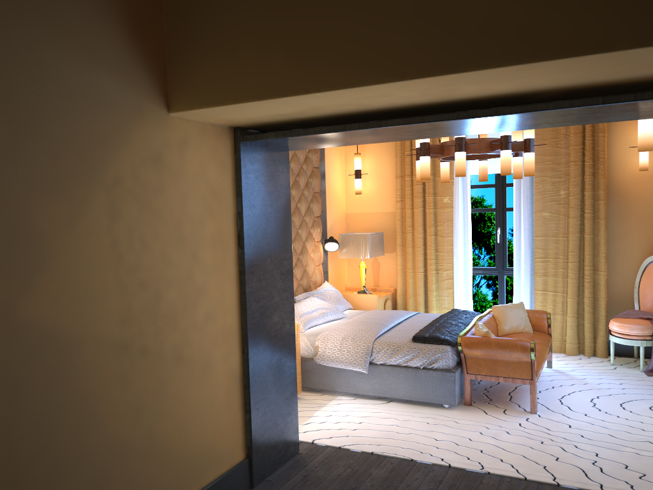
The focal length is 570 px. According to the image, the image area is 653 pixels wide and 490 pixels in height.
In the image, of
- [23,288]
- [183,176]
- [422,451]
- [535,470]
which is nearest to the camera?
[23,288]

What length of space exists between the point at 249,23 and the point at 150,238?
1108mm

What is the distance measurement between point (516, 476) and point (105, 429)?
8.07 feet

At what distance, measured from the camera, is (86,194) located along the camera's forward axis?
2398 millimetres

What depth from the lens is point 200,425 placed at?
3.08 meters

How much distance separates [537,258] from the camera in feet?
21.4

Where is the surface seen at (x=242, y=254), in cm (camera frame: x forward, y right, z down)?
(338, -51, -1)

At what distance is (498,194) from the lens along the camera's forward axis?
23.1 feet

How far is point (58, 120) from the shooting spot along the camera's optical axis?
2.27 m

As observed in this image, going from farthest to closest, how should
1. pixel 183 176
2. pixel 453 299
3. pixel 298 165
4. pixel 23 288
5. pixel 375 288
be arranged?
1. pixel 375 288
2. pixel 453 299
3. pixel 298 165
4. pixel 183 176
5. pixel 23 288

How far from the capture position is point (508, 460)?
3750 millimetres

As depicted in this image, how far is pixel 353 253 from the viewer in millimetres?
6945

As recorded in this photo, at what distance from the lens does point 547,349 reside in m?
5.31

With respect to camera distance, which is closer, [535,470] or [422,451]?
[535,470]

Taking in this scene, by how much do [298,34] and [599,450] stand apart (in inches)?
131

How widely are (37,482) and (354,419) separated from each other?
278cm

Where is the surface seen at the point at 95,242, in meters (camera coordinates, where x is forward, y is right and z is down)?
(2.44, -1.00, -0.06)

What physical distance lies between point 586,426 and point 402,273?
3.30 m

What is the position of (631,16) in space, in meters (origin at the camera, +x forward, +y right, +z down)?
(1.93, 1.04, -0.82)

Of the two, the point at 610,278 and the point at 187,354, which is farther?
the point at 610,278

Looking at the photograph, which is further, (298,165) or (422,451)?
(298,165)

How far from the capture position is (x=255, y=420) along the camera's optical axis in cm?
349

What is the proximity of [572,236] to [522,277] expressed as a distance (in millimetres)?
726
